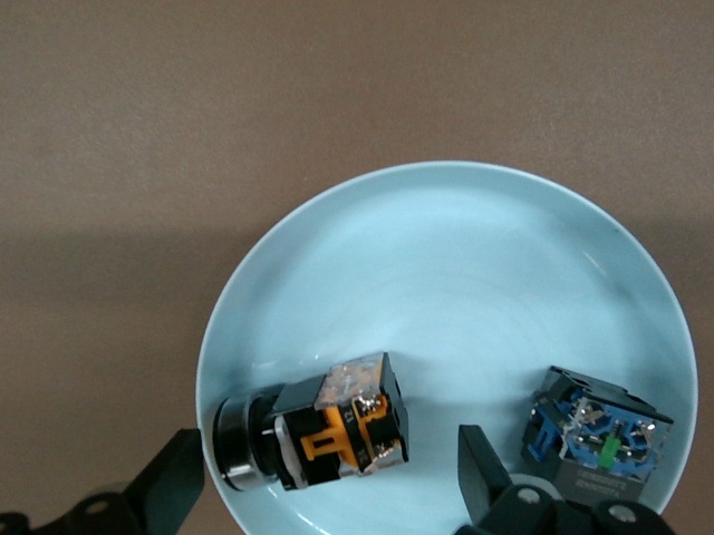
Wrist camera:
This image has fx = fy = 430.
Q: In which direction and by how much should the end effector translate sideways to align with the blue dish @ (x=446, y=222) in centimeters? Roughly is fine.
A: 4 cm right
Q: Camera frame question: should the TCP go up or down to point at the blue dish @ (x=446, y=222)?
A: up
Q: Along the gripper's forward direction, how far do the fingertips have left to the blue dish @ (x=446, y=222) in centimeters? Roughly is fine.
A: 1 cm
Q: what depth is the orange switch @ (x=317, y=437) at
[centimeters] Roughly is fine.
A: 15 cm
